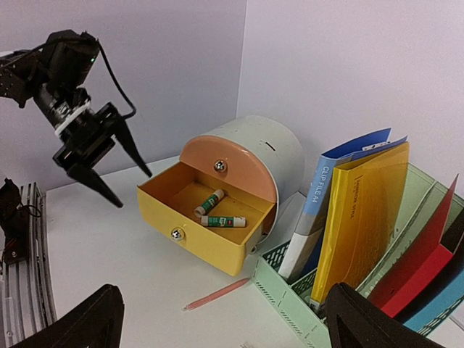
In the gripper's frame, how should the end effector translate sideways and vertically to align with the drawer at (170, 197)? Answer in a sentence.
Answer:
To line the gripper up with the drawer at (170, 197) in its own frame, it should move 11.5 cm to the left and 18.5 cm down.
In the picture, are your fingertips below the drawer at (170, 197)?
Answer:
Yes.
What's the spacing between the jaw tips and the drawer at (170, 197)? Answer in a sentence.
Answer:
Measured at the fingertips, my distance to the drawer at (170, 197) is 43.9 cm.
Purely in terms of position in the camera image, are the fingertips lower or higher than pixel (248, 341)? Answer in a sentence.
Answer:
The fingertips are higher in the camera image.
